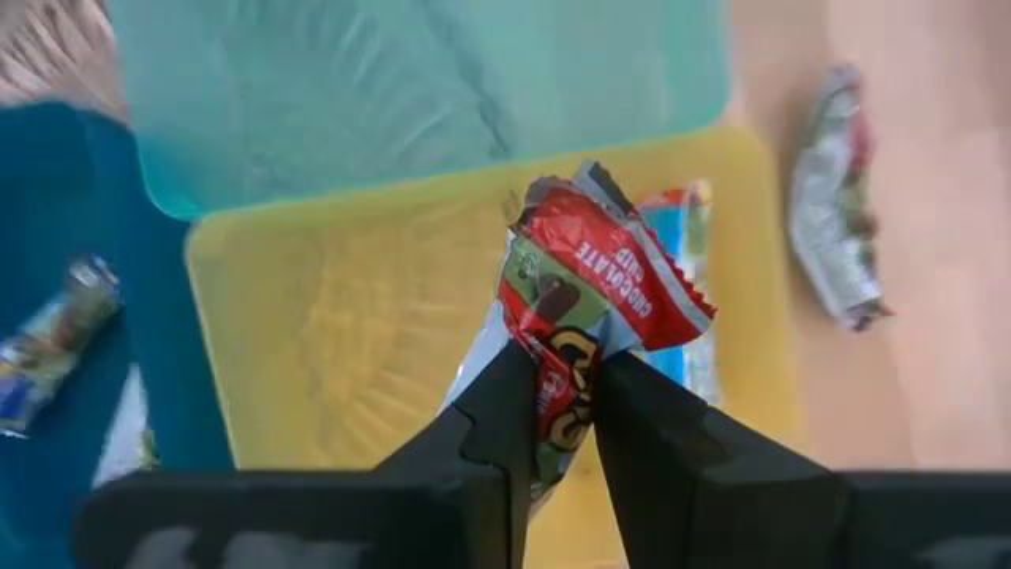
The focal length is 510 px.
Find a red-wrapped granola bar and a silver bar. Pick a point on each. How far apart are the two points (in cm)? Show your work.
Red-wrapped granola bar: pixel (599, 301), depth ≈ 9.2 cm
Silver bar: pixel (838, 182), depth ≈ 25.1 cm
Difference across the image ≈ 15.7 cm
Depth difference = 25.1 - 9.2 = 15.9 cm
Total distance = sqrt(difference across the image^2 + depth difference^2) = sqrt(15.7^2 + 15.9^2) = 22.3 cm
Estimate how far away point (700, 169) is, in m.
0.243
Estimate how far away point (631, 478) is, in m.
0.078
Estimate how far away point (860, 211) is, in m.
0.257
